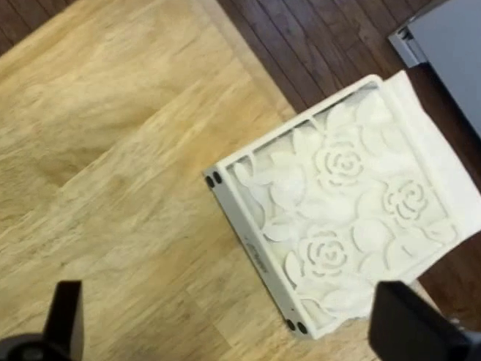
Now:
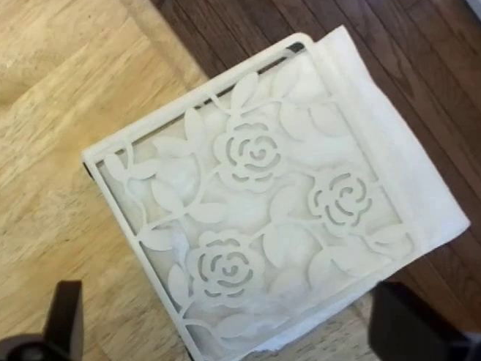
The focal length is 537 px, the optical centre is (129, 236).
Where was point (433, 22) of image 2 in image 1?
[366, 61]
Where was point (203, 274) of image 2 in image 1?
[311, 258]
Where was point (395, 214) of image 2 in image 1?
[444, 210]
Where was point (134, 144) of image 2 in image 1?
[256, 157]
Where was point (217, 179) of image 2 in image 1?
[319, 184]
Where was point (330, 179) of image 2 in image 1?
[399, 185]
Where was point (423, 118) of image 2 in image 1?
hidden
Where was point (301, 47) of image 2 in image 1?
[374, 85]
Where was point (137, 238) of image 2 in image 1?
[261, 231]
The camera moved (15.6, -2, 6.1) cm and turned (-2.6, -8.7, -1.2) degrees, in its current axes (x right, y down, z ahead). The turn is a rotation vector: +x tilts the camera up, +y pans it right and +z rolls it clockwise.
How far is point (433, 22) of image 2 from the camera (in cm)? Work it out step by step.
In image 1: (366, 61)
Lens distortion: small
Without the rotation = (366, 61) rotated by (2.6, 8.7, 1.2) degrees = (481, 24)
Shift in x = 481 - 433 = 48 px
Pixels from centre = 481 - 129 = 352 px
Depth = (focal length · move right - pixels from centre · move ahead) / shift = (537 · 15.6 - 352 · 6.1) / 48 = (8377.2 - 2147.2) / 48 = 6230 / 48 = 129.8 cm
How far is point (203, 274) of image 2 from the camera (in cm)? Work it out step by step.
In image 1: (311, 258)
Lens distortion: small
Without the rotation = (311, 258) rotated by (2.6, 8.7, 1.2) degrees = (407, 239)
Shift in x = 407 - 203 = 204 px
Pixels from centre = 407 - 129 = 278 px
Depth = (focal length · move right - pixels from centre · move ahead) / shift = (537 · 15.6 - 278 · 6.1) / 204 = (8377.2 - 1695.8) / 204 = 6681.4 / 204 = 32.8 cm
